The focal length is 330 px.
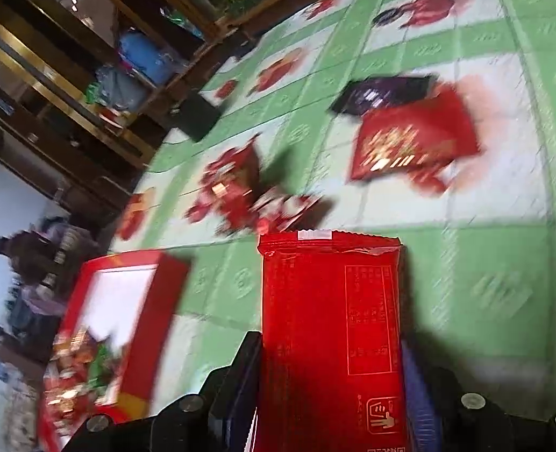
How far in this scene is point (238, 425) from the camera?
0.247 ft

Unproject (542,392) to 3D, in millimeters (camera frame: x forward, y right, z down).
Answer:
(71, 84, 53)

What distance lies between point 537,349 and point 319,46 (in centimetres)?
37.7

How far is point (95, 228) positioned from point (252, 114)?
4.10m

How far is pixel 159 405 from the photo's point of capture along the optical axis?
20.1cm

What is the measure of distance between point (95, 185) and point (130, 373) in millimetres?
3788

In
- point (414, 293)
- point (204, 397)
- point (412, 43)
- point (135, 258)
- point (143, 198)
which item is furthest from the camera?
point (143, 198)

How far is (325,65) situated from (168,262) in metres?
0.24

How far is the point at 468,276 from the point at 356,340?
5.2 cm

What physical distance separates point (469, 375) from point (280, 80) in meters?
0.35

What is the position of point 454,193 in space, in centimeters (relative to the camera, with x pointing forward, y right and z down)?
(13.6, 8.0, -1.6)

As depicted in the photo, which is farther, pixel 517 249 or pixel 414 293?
pixel 414 293

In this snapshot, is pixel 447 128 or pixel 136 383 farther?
pixel 136 383

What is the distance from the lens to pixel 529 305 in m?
0.09

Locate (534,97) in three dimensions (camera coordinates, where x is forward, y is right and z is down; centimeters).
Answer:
(12.9, 13.3, -7.4)

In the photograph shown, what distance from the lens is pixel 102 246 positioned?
11.486 ft

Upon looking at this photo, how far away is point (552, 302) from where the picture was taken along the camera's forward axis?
0.08 metres

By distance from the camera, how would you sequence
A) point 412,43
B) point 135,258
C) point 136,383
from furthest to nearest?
point 135,258
point 412,43
point 136,383

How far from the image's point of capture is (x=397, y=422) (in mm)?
87

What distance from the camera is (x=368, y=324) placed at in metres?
0.11

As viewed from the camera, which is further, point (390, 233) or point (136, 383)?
point (136, 383)

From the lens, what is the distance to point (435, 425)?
0.06 metres

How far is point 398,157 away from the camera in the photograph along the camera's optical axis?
155mm
